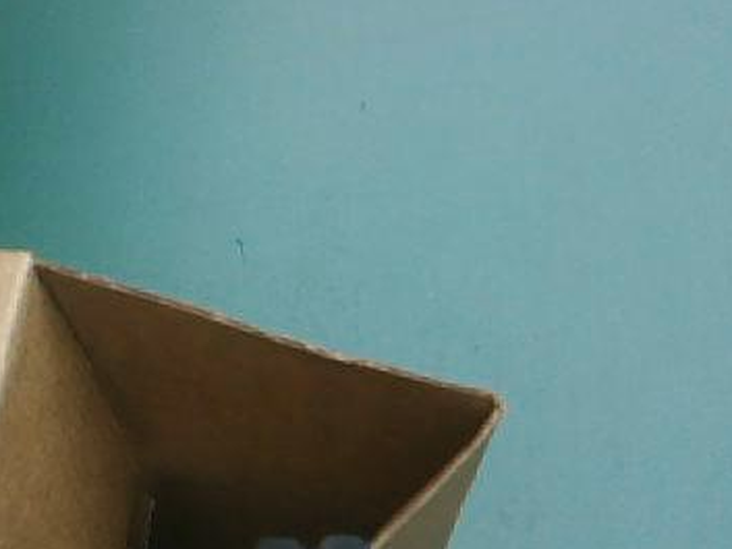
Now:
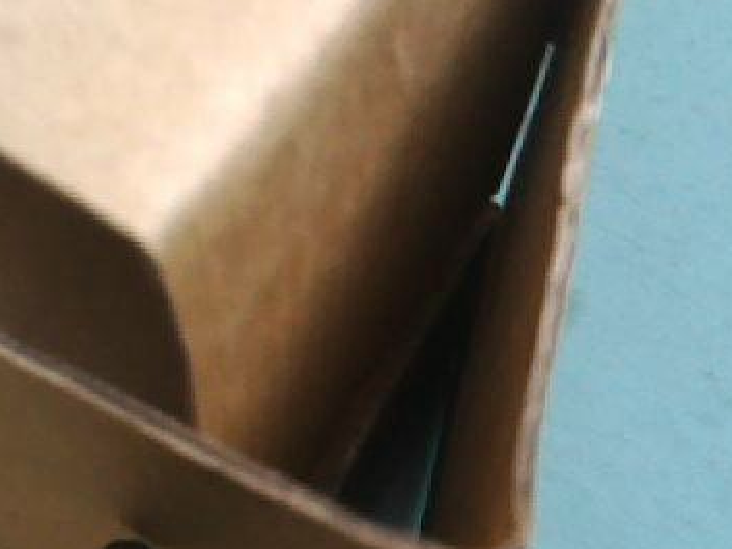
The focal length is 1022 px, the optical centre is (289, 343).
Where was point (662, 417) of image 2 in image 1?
out of view
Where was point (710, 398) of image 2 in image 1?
out of view
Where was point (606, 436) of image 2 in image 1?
out of view
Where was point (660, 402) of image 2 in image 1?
out of view
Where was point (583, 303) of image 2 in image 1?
out of view
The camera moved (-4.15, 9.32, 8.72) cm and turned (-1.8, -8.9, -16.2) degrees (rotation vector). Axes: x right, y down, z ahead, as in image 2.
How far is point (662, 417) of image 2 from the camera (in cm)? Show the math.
Match in image 1: out of view, so can't triangulate
Depth ≈ 26.9 cm
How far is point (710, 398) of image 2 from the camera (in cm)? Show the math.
Match in image 1: out of view, so can't triangulate
Depth ≈ 27.0 cm
